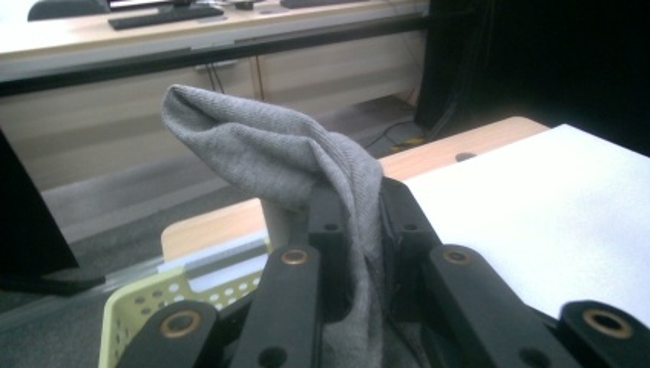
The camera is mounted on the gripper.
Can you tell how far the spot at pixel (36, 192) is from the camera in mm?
roughly 935mm
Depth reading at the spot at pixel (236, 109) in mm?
roughly 124mm
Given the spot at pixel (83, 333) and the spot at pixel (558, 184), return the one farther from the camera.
the spot at pixel (83, 333)
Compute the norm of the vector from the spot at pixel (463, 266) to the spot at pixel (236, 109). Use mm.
roughly 94mm
